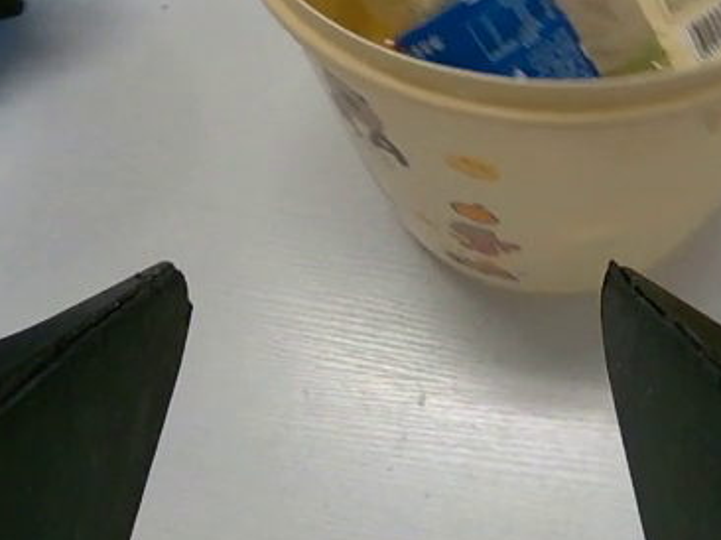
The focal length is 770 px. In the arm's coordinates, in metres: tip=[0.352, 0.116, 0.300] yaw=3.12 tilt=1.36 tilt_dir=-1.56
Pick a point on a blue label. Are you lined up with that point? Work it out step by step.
Blue label: at (501, 28)
Spot straight below the gripper: (491, 476)
Error right in the picture: about 0.020 m
Error up in the picture: about 0.129 m
Picture right, in the arm's axes = (cos(yaw), sin(yaw)) = (cos(3.12), sin(3.12)) = (-1.000, 0.022)
Picture up, in the arm's axes = (-sin(yaw), cos(yaw)) = (-0.022, -1.000)
Move = error right * picture right + error up * picture up = 0.020 * (-1.000, 0.022) + 0.129 * (-0.022, -1.000) = (-0.023, -0.129) m
New position = tip + move = (0.352, 0.116) + (-0.023, -0.129) = (0.329, -0.013) m
Distance to move = sqrt((-0.023)^2 + (-0.129)^2) = 0.131 m
Lined up (within 0.02 m)? 0.131 >= 0.02, so no
